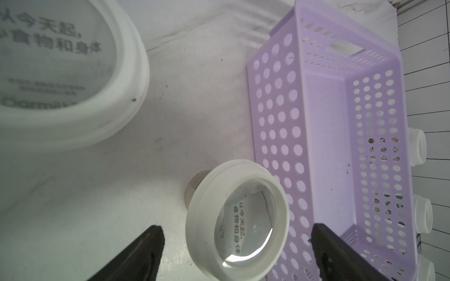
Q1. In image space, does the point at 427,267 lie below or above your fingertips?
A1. Below

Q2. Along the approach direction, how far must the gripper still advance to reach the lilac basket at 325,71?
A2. 22.0cm

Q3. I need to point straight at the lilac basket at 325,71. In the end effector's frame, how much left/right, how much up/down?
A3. Right: 15.6cm and up: 6.6cm

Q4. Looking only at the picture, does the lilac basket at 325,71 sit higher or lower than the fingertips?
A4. Higher

